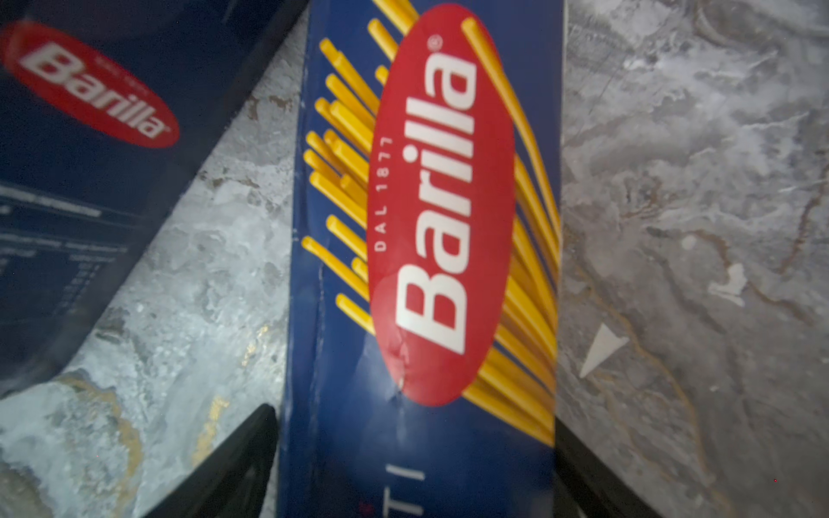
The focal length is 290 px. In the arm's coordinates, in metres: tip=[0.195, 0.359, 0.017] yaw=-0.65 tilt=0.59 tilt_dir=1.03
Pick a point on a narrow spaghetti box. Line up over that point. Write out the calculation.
Narrow spaghetti box: at (419, 412)
Spot straight below the gripper: (390, 419)
Gap right in the image ≈ 0.009 m
Gap up in the image ≈ 0.015 m
Image right, in the arm's axes = (cos(yaw), sin(yaw)) = (cos(-0.65), sin(-0.65)) = (0.796, -0.605)
Image up, in the arm's axes = (-sin(yaw), cos(yaw)) = (0.605, 0.796)
Move = gap right * image right + gap up * image up = 0.009 * (0.796, -0.605) + 0.015 * (0.605, 0.796) = (0.016, 0.006) m
Target = tip + move = (0.195, 0.359) + (0.016, 0.006) = (0.211, 0.365) m
Length of the move = sqrt(0.016^2 + 0.006^2) = 0.017 m
Lined up already (within 0.02 m)? 0.017 < 0.02, so yes
